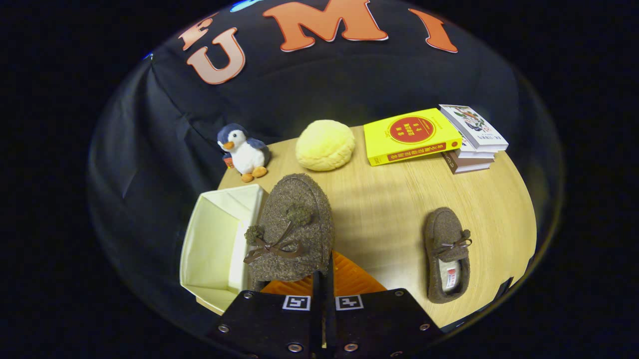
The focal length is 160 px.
Q: how far away is the open box seen at (x=214, y=239) from the camera in this shot
Measure in cm. Number only.
A: 31.5
Q: What distance is the surface at (x=416, y=262) from the camera at, in cm? Number only.
A: 26.0
Q: Let me check the distance from the surface at (x=452, y=237) to the open box seen at (x=214, y=239). Measure in cm. Number only.
A: 50.6
Q: distance camera the surface at (x=229, y=156)
Measure in cm. Number only.
A: 50.3
Q: Estimate how far from the lens the surface at (x=434, y=214) is. Measure in cm. Number only.
A: 26.4
Q: please estimate depth for the surface at (x=365, y=256)
Measure in cm. Number only.
A: 30.7
Q: Nearer to camera: the surface at (x=222, y=176), or the surface at (x=258, y=94)?
A: surface at (x=258, y=94)
Q: Depth to the surface at (x=452, y=237), please. Measure in cm. Number only.
A: 20.9
